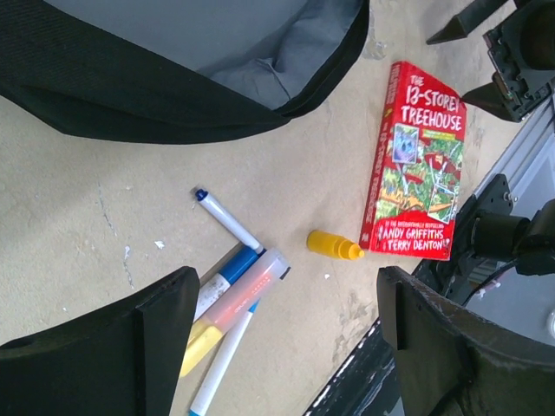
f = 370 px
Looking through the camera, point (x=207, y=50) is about 10.0 in away.
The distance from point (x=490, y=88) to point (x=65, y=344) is 17.7 in.
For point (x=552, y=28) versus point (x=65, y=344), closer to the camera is point (x=65, y=344).
